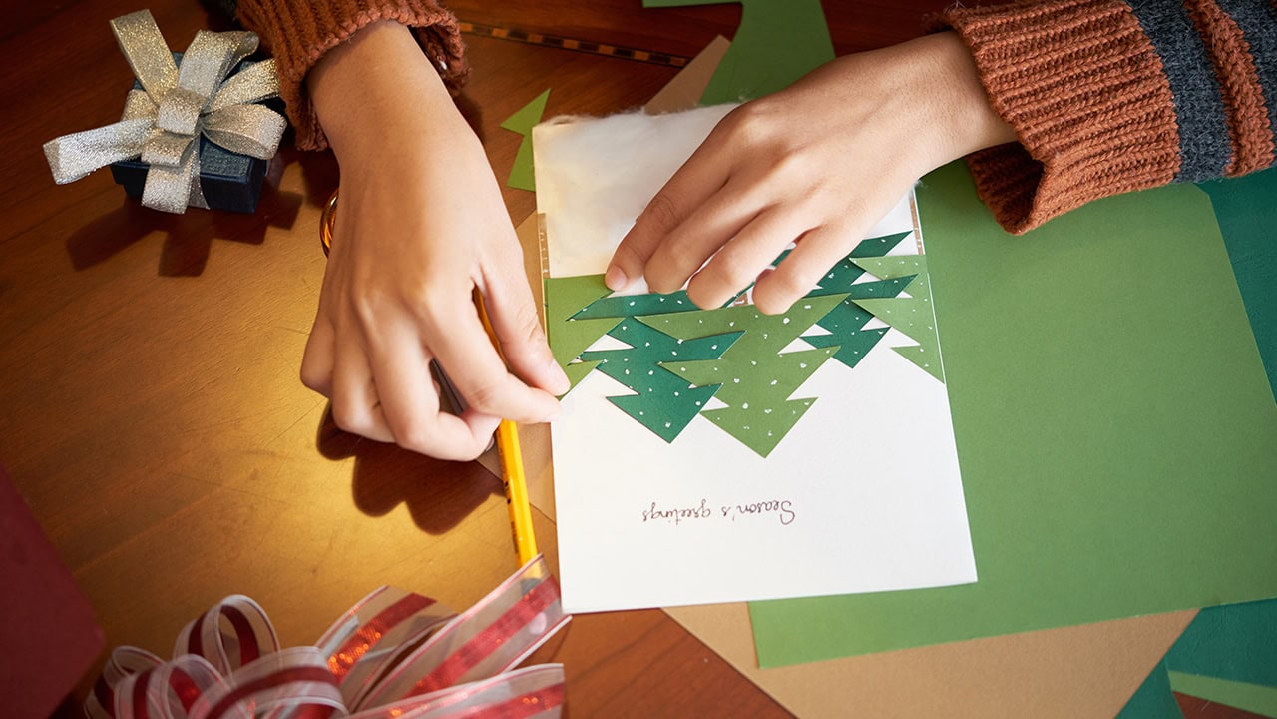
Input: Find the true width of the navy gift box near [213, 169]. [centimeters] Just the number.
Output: 6.0
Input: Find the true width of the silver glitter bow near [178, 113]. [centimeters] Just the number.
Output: 9.1
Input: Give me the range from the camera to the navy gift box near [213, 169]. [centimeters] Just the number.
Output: 44.8
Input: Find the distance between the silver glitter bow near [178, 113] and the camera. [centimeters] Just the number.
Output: 44.0
